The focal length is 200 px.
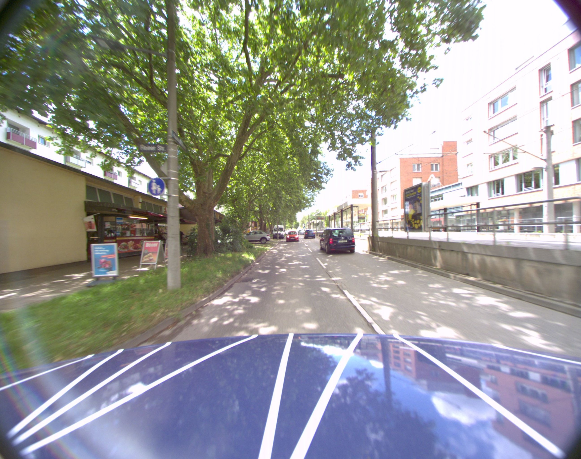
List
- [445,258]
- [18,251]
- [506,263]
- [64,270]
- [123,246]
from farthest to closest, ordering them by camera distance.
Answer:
[123,246]
[64,270]
[18,251]
[445,258]
[506,263]

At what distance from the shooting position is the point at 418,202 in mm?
7806

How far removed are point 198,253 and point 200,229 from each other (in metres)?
1.15

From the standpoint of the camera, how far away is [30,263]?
715 centimetres

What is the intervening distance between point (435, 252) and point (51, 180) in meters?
14.4

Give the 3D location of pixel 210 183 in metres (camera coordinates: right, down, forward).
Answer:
(-4.52, -2.71, 11.41)

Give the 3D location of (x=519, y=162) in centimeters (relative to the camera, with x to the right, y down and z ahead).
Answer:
(2103, -641, 1885)

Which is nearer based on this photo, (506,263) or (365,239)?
(506,263)

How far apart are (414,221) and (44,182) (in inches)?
559

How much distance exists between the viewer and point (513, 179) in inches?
768

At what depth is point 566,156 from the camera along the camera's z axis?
51.0ft

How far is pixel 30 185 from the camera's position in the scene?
282 inches

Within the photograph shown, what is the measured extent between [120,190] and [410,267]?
1526 centimetres

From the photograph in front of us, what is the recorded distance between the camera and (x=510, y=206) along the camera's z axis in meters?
19.7

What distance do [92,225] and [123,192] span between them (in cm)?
372

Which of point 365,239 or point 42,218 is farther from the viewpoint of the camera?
point 365,239

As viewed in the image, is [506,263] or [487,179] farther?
[487,179]

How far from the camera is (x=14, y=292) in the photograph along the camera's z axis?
5.84 m

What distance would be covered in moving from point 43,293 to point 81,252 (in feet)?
14.3

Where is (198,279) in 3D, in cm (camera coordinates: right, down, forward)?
(-264, 136, 578)

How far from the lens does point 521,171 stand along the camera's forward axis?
736 inches

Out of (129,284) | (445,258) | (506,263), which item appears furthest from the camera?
(445,258)

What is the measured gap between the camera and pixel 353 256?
40.1 ft
